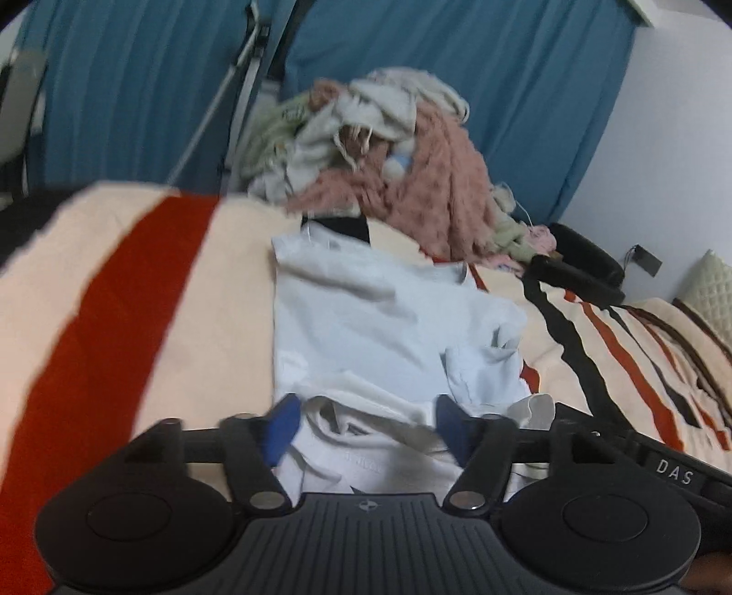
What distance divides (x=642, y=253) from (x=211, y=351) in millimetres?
1997

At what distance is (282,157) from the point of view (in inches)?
41.85

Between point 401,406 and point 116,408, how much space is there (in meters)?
0.174

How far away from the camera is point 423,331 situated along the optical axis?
0.307 metres

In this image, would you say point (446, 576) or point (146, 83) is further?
point (146, 83)

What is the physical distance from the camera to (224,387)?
0.697ft

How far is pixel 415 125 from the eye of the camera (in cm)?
96.5

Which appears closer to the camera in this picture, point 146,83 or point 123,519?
point 123,519

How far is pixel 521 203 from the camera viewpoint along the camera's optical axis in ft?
5.716

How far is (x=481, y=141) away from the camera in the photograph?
147.3 centimetres

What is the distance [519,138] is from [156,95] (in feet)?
5.705

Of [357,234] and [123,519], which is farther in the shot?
[357,234]

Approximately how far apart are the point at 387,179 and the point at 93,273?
947 millimetres

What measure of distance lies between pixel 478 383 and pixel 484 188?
40.48 inches

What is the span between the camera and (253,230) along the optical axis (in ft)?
1.283

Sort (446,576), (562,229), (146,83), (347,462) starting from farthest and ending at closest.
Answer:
1. (562,229)
2. (146,83)
3. (347,462)
4. (446,576)

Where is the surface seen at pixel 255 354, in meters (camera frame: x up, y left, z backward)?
(-0.027, 0.086, -0.248)

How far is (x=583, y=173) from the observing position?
1.675 meters

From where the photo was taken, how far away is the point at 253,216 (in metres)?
0.417

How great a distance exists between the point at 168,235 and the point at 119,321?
14.6 cm

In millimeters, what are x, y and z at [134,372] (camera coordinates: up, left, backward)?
(-37, 159, -190)

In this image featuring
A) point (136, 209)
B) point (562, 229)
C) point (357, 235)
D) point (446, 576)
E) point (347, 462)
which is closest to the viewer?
point (446, 576)

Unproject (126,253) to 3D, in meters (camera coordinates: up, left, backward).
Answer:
(0.063, 0.240, -0.272)
